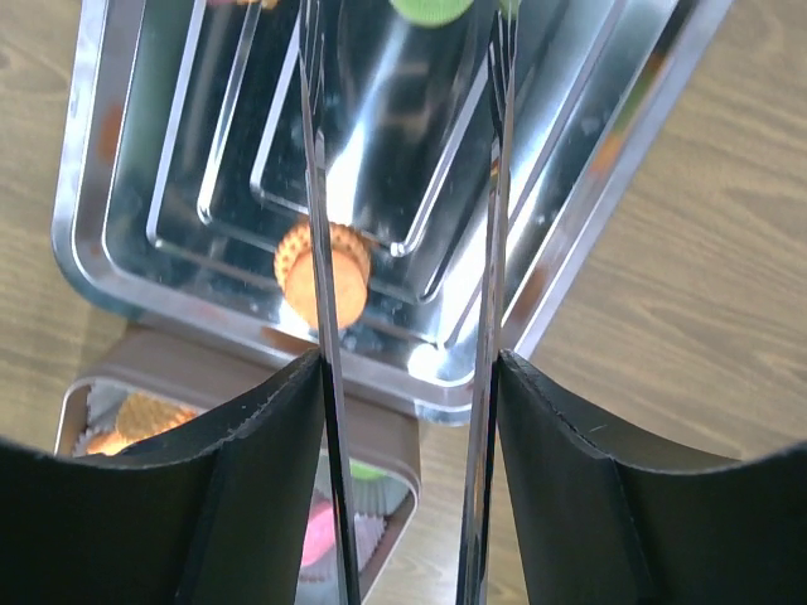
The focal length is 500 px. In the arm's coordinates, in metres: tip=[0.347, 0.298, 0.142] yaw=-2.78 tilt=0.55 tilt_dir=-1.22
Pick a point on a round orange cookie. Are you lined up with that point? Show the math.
Round orange cookie: pixel (348, 251)
Where the gripper would land: (406, 258)
Offset right in the picture ≈ -0.030 m
Offset up in the picture ≈ 0.008 m
Picture right, in the arm's axes = (cos(yaw), sin(yaw)) = (cos(-2.78), sin(-2.78)) = (-0.935, -0.354)
Picture up, in the arm's axes = (-sin(yaw), cos(yaw)) = (0.354, -0.935)
Move = offset right * picture right + offset up * picture up = -0.030 * (-0.935, -0.354) + 0.008 * (0.354, -0.935) = (0.031, 0.003) m
Goal = tip + move = (0.347, 0.298) + (0.031, 0.003) = (0.378, 0.301) m
Length of the move = sqrt(0.031^2 + 0.003^2) = 0.031 m
Lined up (within 0.02 m)? 0.031 >= 0.02, so no
